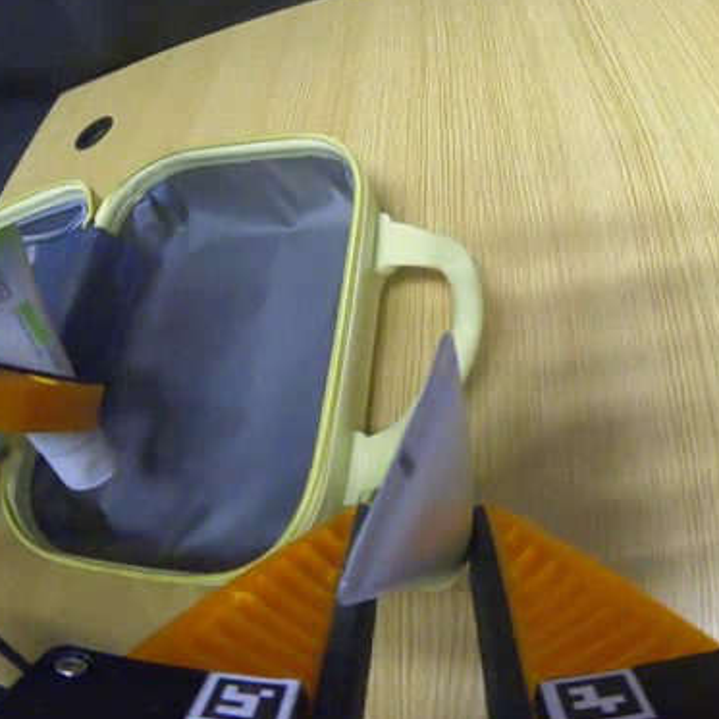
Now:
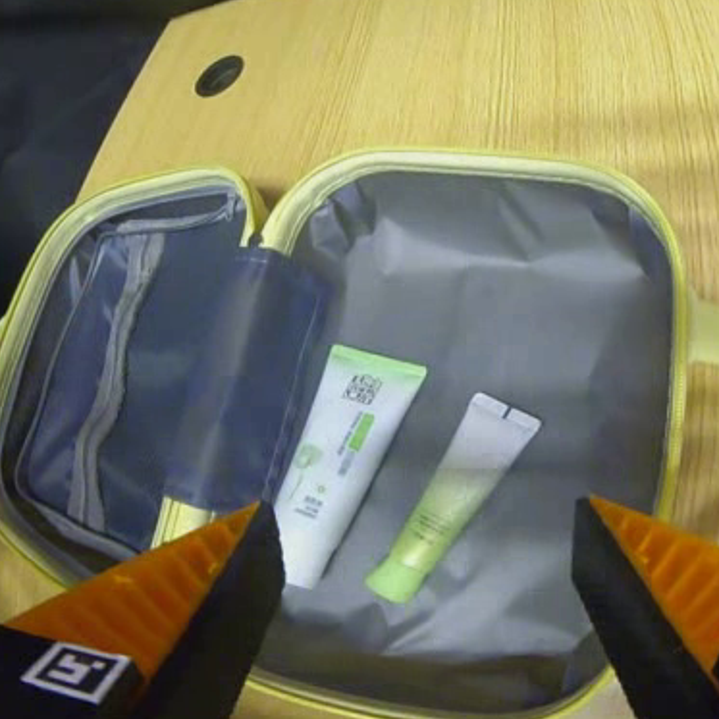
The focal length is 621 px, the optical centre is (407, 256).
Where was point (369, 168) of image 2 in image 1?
[175, 166]
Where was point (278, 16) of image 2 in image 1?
[142, 83]
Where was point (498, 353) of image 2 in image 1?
[262, 296]
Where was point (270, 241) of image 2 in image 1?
[100, 222]
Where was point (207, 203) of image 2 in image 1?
[66, 216]
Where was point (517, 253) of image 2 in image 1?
[282, 221]
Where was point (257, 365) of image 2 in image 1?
[83, 313]
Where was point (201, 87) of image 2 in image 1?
[78, 143]
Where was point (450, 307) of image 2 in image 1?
[233, 267]
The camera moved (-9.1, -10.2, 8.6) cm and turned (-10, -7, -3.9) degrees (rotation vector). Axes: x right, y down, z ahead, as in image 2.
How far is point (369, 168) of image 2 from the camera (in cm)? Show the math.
Same point in image 1: (175, 166)
Lens distortion: too large to triangulate
Estimated depth ≈ 34.2 cm
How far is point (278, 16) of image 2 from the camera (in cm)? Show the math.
Same point in image 1: (142, 83)
Lens distortion: too large to triangulate
Estimated depth ≈ 58.6 cm
